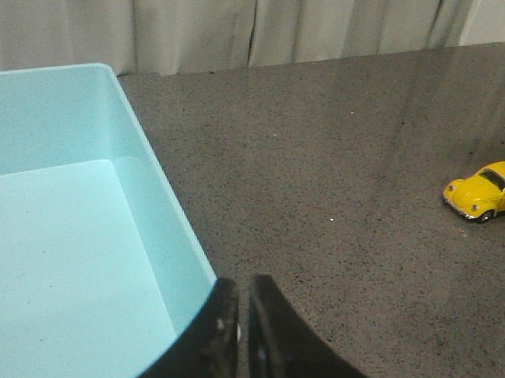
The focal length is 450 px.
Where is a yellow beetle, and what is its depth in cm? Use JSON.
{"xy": [502, 186], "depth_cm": 44.5}
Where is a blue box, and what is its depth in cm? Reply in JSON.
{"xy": [79, 270], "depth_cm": 36.0}
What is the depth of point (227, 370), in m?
0.071
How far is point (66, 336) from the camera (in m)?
0.316
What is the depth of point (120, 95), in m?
0.372
